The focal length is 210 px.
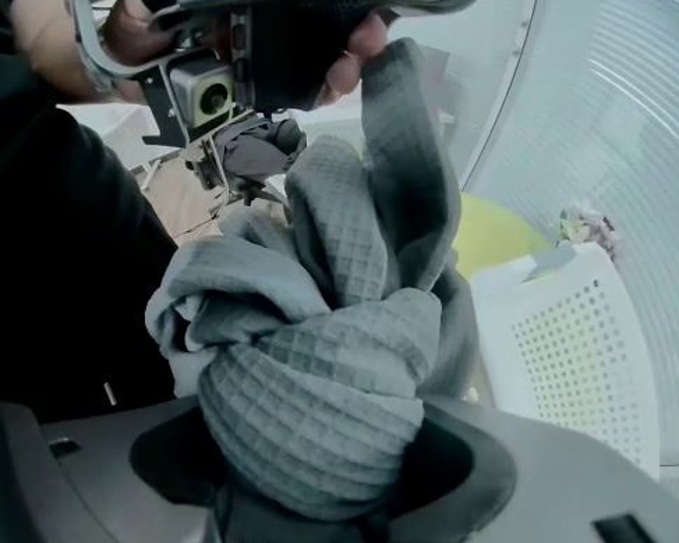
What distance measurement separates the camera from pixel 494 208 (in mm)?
506

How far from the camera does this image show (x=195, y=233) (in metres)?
1.34

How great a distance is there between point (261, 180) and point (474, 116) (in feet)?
2.90

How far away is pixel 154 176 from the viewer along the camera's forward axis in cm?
169.9

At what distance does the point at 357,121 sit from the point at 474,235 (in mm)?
530

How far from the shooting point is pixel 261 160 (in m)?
0.83

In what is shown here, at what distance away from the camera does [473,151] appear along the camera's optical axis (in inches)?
26.98

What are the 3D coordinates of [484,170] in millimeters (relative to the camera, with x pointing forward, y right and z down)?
(689, 551, -382)

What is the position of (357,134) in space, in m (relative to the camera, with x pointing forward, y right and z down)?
(0.694, 0.073, -0.494)

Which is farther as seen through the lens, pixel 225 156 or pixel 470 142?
pixel 225 156

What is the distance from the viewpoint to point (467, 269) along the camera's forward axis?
42.1 cm

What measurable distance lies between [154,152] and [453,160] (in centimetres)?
289.6

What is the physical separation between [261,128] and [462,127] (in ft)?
2.88

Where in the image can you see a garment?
(405, 137)

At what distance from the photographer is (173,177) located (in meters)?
1.66

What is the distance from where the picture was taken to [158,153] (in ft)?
5.77
